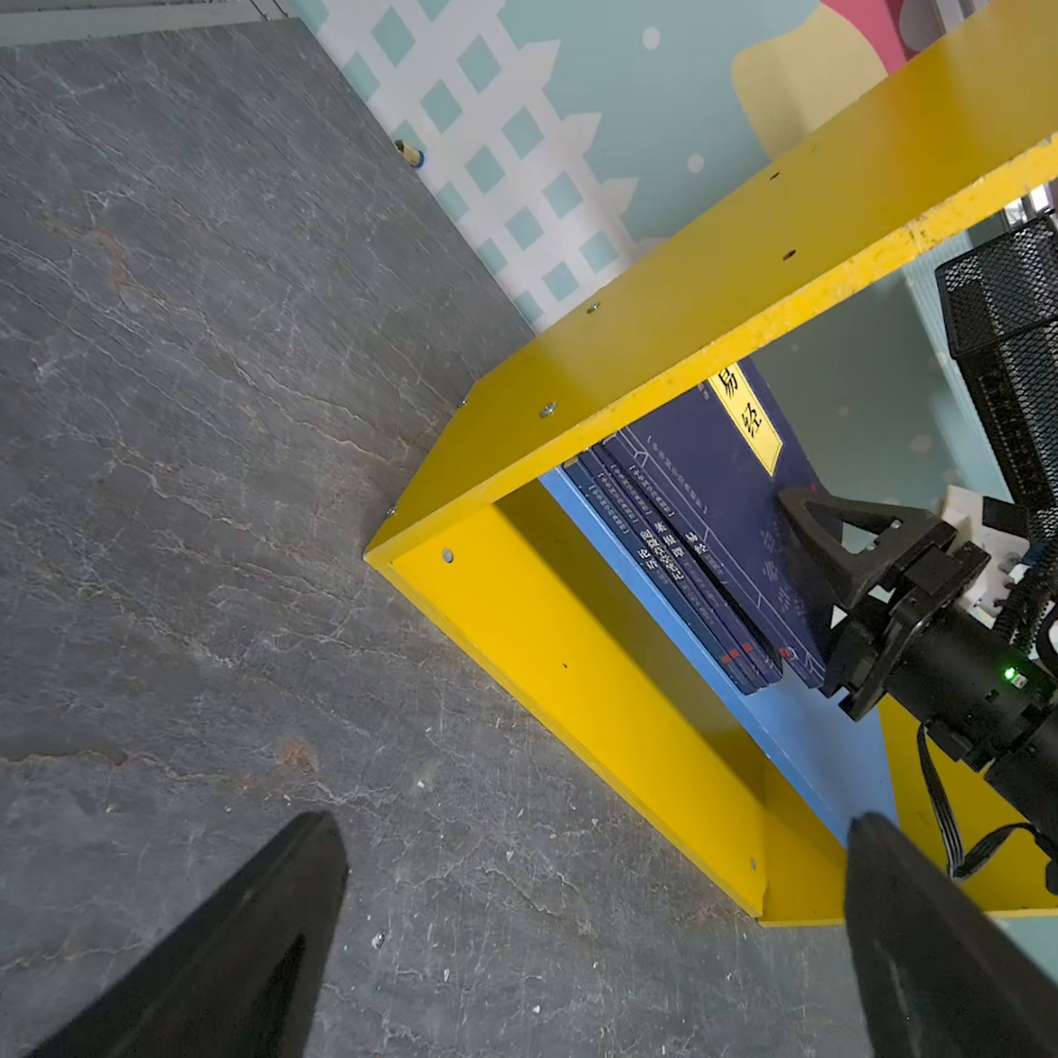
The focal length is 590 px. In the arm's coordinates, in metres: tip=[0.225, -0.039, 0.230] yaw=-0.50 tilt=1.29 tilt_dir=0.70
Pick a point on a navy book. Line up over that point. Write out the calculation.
Navy book: at (710, 453)
Going straight down, the gripper lands at: (73, 933)
Error right in the image ≈ 0.146 m
Error up in the image ≈ 0.200 m
Image right, in the arm's axes = (cos(yaw), sin(yaw)) = (cos(-0.50), sin(-0.50)) = (0.878, -0.479)
Image up, in the arm's axes = (-sin(yaw), cos(yaw)) = (0.479, 0.878)
Move = error right × image right + error up × image up = 0.146 × (0.878, -0.479) + 0.200 × (0.479, 0.878) = (0.224, 0.106) m
Target = tip + move = (0.225, -0.039) + (0.224, 0.106) = (0.449, 0.067) m
Distance to move = √(0.224² + 0.106²) = 0.248 m
Already lined up (within 0.02 m)? 0.248 ≥ 0.02, so no
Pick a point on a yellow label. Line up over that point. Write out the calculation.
Yellow label: at (739, 391)
Going straight down, the gripper lands at: (73, 933)
Error right in the image ≈ 0.170 m
Error up in the image ≈ 0.256 m
Image right, in the arm's axes = (cos(yaw), sin(yaw)) = (cos(-0.50), sin(-0.50)) = (0.878, -0.479)
Image up, in the arm's axes = (-sin(yaw), cos(yaw)) = (0.479, 0.878)
Move = error right × image right + error up × image up = 0.170 × (0.878, -0.479) + 0.256 × (0.479, 0.878) = (0.272, 0.143) m
Target = tip + move = (0.225, -0.039) + (0.272, 0.143) = (0.497, 0.104) m
Distance to move = √(0.272² + 0.143²) = 0.307 m
Already lined up (within 0.02 m)? 0.307 ≥ 0.02, so no
